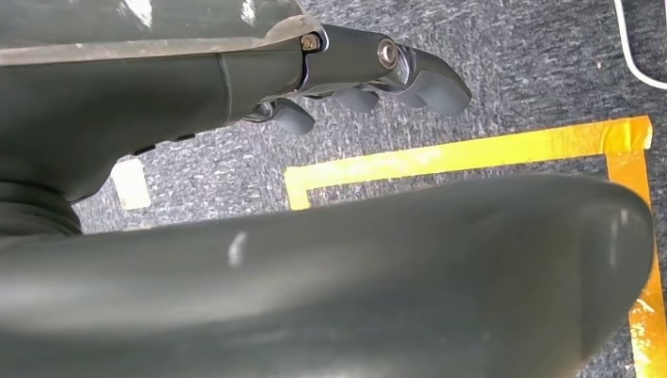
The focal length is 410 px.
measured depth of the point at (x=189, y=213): 1024 mm.
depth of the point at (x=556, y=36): 582 mm.
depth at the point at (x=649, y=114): 539 mm.
